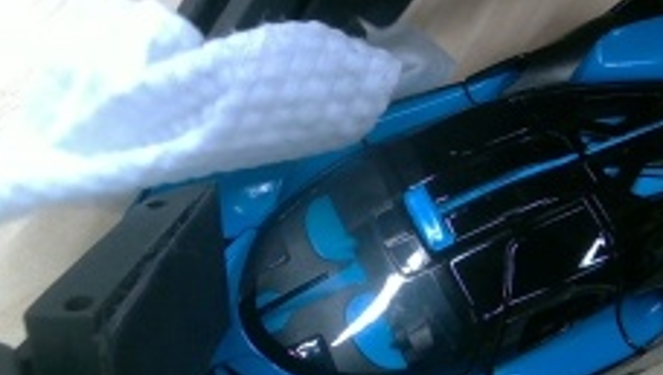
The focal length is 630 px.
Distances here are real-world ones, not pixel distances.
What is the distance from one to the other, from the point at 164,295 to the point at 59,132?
4.9 centimetres

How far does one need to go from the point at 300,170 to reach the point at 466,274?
0.037m

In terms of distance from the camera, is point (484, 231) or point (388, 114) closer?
point (484, 231)

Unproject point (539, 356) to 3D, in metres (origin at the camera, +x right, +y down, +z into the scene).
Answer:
(0.032, 0.026, 0.096)

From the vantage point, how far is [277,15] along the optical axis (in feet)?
0.353

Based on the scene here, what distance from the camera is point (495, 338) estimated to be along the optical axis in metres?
0.095

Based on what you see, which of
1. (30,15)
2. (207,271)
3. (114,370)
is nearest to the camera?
(114,370)

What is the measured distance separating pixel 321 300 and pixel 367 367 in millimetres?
13

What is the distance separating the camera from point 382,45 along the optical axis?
120 millimetres

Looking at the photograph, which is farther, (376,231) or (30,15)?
(30,15)

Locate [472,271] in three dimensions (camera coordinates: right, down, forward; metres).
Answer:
(0.022, 0.013, 0.096)

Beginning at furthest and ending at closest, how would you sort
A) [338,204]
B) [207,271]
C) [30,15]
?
[30,15] > [338,204] > [207,271]

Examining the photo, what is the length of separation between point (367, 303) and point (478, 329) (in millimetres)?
18

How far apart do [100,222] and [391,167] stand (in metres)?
0.068

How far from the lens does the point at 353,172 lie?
111 millimetres

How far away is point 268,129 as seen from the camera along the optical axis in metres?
0.102

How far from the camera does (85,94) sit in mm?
108

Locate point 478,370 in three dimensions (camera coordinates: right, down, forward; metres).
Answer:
(0.023, 0.028, 0.095)

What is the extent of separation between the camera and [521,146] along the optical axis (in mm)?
104

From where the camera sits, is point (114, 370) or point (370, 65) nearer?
point (114, 370)

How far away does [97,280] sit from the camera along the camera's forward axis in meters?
0.066

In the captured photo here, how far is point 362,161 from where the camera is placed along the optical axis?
112 mm
